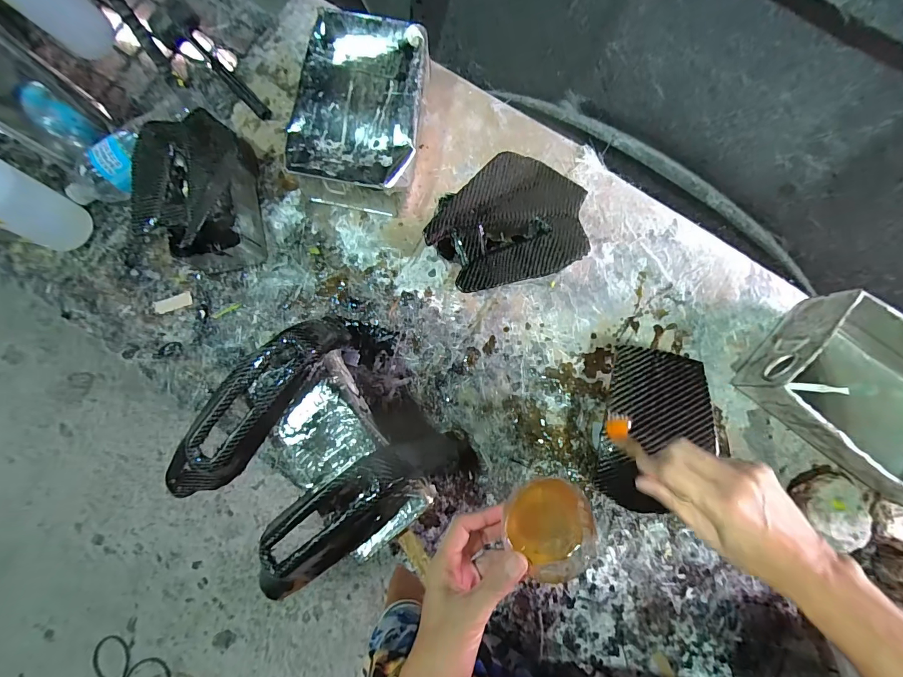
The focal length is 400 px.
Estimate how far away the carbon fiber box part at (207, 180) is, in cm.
59.9
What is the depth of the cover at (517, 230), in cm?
47.6
